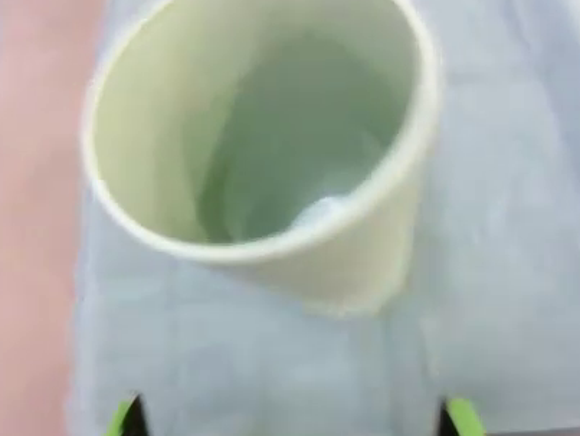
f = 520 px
For this image, is the surface at (130, 265) less than 18cm away from the camera? Answer yes or no.
Answer: no
the depth at the surface at (546, 400)? (Unit: cm) Round it. Use a full sentence.
Answer: Measured from the camera, the surface at (546, 400) is 21cm away.
Along the viewing direction, how far away is the surface at (10, 17)? (Unit: cm) Round it. Use a full sentence.
Answer: Along the camera's viewing axis, the surface at (10, 17) is 43cm out.
Am I right that the surface at (523, 419) is closer to the camera than the surface at (205, 392), or not? Answer yes or no.
Answer: yes
Find the distance between the surface at (472, 58) and the camera. (Unit: cm) Round it. Use a full sentence.
Answer: The surface at (472, 58) has a depth from the camera of 27cm.
What's the distance from my viewpoint to the surface at (17, 275)? (Unit: cm) Round it. Use a full sentence.
Answer: Looking through the camera, the surface at (17, 275) is about 33cm away.
